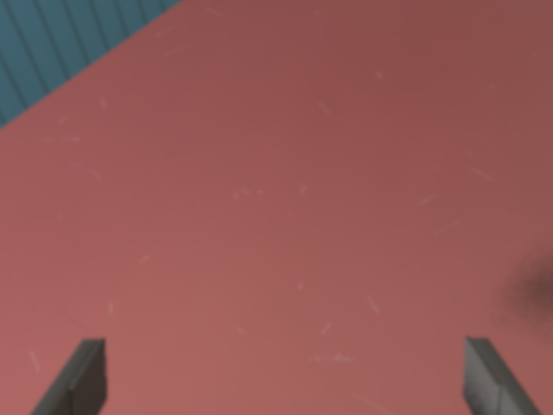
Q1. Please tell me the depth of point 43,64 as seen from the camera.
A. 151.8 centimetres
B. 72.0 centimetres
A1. B

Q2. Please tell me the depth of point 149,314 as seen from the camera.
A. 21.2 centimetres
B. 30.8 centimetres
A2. B

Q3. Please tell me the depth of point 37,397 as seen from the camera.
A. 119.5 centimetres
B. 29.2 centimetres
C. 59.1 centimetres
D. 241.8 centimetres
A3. B

